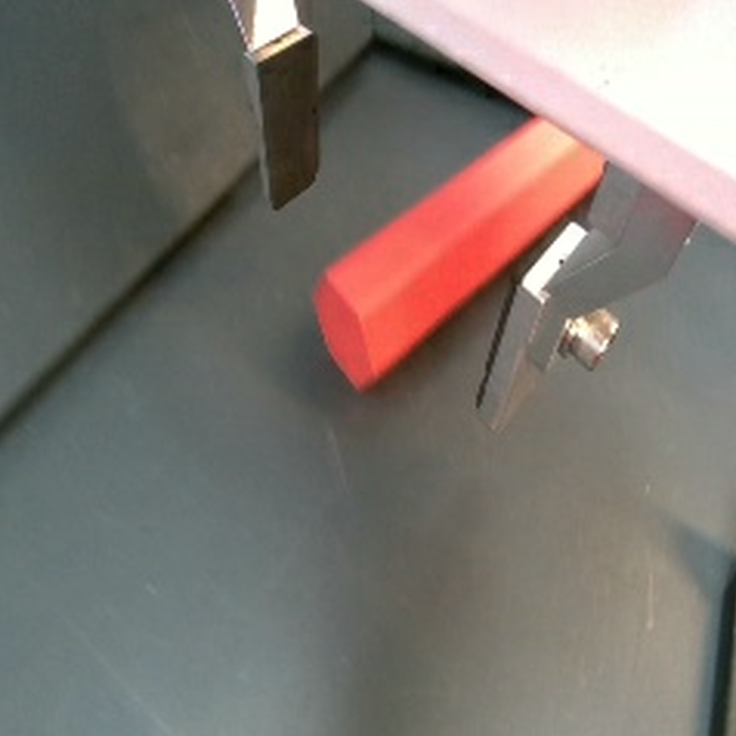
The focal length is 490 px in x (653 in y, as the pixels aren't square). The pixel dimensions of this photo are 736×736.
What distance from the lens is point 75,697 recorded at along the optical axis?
12.0 centimetres

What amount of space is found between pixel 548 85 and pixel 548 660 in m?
0.109

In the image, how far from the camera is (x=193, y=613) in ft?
0.430

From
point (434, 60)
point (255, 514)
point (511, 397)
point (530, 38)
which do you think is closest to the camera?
point (530, 38)

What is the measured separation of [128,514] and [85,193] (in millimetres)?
88

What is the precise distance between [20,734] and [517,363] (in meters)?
0.141

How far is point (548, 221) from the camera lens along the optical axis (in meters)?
0.190

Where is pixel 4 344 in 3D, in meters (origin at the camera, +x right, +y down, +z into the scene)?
(-0.117, -0.006, 0.150)

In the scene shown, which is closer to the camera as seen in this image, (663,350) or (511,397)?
(511,397)

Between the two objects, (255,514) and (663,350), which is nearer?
(255,514)

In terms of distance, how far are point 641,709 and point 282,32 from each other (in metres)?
0.157

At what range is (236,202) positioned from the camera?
0.213 m

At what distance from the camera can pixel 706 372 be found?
0.177m

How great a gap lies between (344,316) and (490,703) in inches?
3.56

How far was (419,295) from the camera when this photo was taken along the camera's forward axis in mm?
157

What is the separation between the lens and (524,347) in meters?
0.113

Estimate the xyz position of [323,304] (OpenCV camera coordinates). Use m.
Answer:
(-0.015, -0.016, 0.162)

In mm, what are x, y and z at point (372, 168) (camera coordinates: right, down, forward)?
(2, -70, 228)

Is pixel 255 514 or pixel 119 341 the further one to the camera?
pixel 119 341

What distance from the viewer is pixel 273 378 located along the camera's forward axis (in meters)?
0.169

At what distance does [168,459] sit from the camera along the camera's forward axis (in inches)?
6.03

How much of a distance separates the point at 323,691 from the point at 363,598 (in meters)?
0.021

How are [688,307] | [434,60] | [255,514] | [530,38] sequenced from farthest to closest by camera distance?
[434,60] > [688,307] > [255,514] > [530,38]
